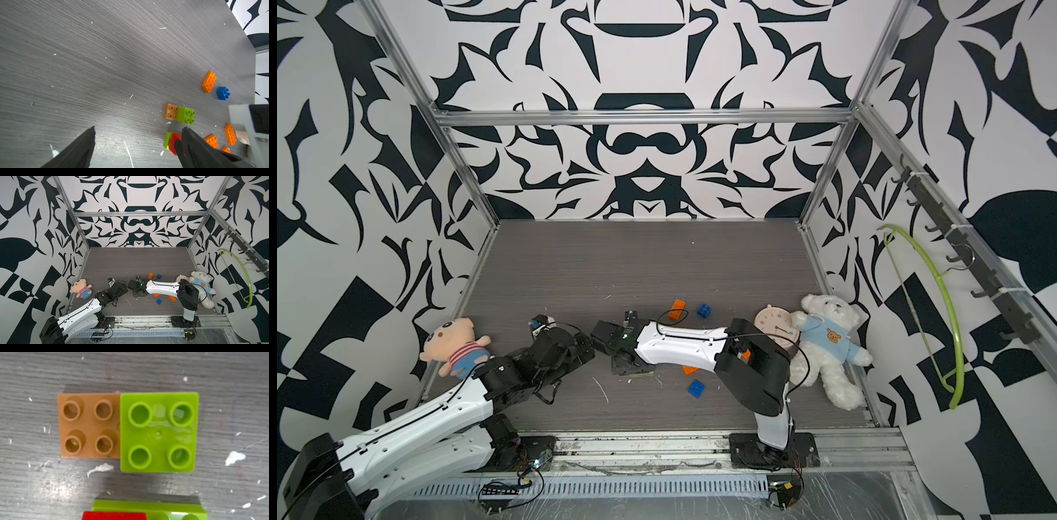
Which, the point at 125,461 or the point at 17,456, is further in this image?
the point at 17,456

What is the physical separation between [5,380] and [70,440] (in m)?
0.048

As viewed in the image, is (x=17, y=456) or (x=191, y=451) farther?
(x=17, y=456)

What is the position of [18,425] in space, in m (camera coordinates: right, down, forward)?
(-0.065, -0.006, 0.113)

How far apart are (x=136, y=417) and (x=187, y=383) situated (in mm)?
42

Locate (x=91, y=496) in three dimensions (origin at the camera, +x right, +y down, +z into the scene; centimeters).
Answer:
(-2.6, 3.3, 12.1)

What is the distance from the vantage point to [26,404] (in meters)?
0.110

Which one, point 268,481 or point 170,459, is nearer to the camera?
point 170,459

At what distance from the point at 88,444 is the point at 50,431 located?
0.085 feet

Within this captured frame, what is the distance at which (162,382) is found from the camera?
110 mm

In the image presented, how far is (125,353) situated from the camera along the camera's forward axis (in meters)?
0.106

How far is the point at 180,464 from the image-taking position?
8.5 cm

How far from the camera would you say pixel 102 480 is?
4.70 inches

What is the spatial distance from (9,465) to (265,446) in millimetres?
142

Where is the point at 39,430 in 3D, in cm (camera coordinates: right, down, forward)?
(-5.3, -0.3, 11.3)

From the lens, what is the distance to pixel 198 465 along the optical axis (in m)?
0.118

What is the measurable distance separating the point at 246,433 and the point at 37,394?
0.373 ft

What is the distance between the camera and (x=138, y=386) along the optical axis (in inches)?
4.33

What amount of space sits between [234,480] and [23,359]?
0.129 meters

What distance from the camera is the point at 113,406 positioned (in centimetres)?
10.0

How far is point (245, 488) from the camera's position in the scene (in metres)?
0.121
